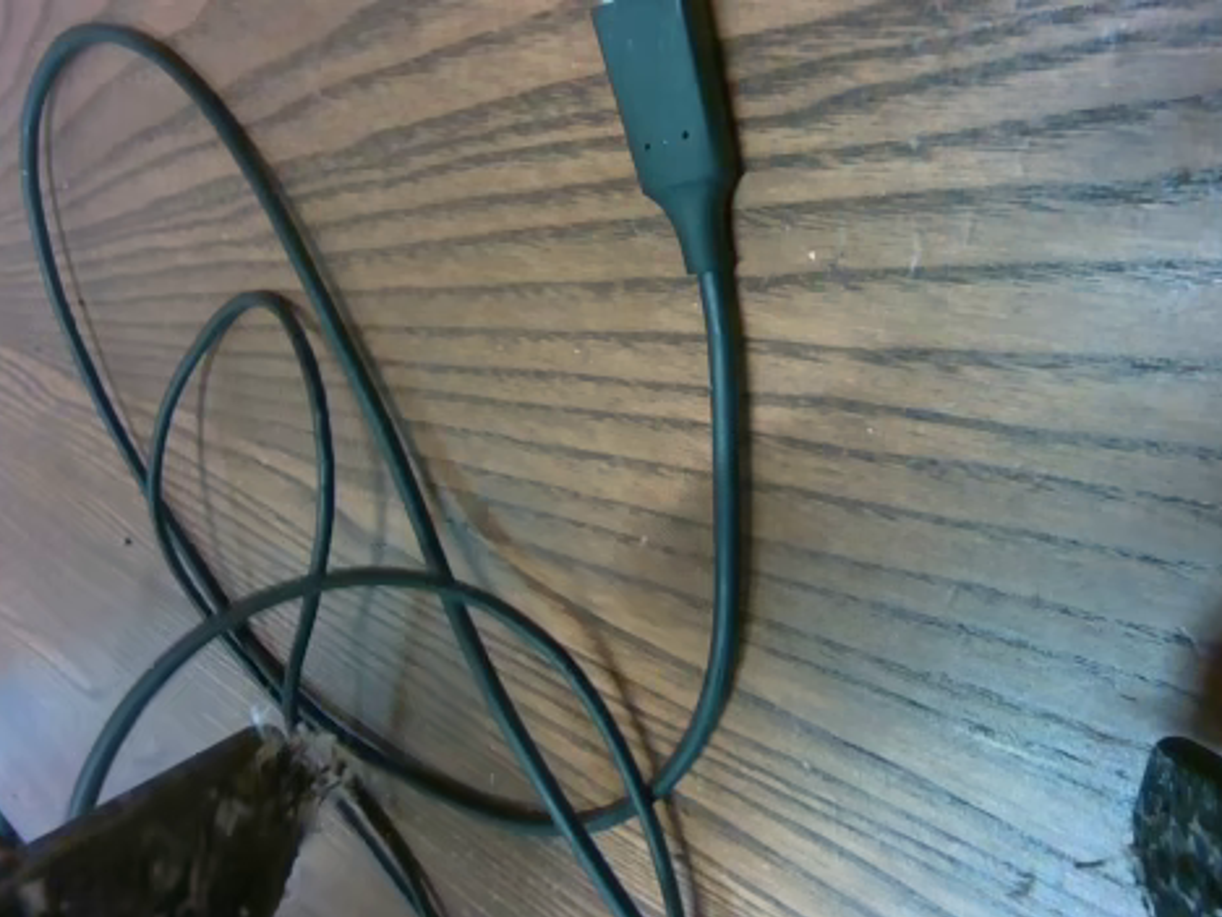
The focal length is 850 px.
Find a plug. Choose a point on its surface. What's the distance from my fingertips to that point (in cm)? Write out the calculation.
Where the fingertips would meet: at (731, 776), depth ≈ 9.5 cm
Plug: at (661, 50), depth ≈ 10.9 cm
Ahead = object depth - fingertip depth = 10.9 - 9.5 = 1.4 cm
Right of the fingertips ≈ -0.9 cm
Down from the fingertips ≈ -8.8 cm
Total distance = √(ahead² + right² + down²) = √(1.4² + (-0.9)² + (-8.8)²) = 9.0 cm
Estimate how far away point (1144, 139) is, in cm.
8.8
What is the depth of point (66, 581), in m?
0.372
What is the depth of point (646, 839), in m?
0.164
